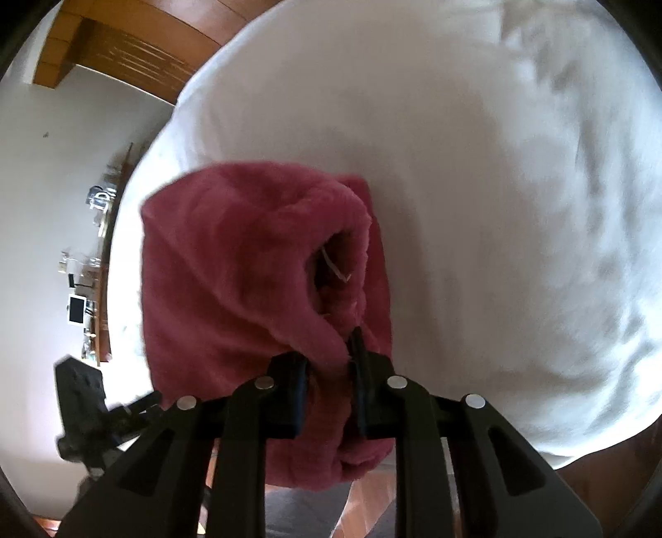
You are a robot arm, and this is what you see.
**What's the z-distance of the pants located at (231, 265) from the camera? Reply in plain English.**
The distance between the lens and the pants located at (231, 265) is 10.0cm.

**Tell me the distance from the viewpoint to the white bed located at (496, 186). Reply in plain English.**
The depth of the white bed located at (496, 186) is 12.7cm.

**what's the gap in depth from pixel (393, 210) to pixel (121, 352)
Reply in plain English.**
Along the optical axis, pixel (121, 352) lies beyond pixel (393, 210) by 43.3cm.

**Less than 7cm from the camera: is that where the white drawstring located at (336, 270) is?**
No

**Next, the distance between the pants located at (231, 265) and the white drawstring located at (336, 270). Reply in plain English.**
The segment joining the pants located at (231, 265) and the white drawstring located at (336, 270) has a length of 4.6cm.

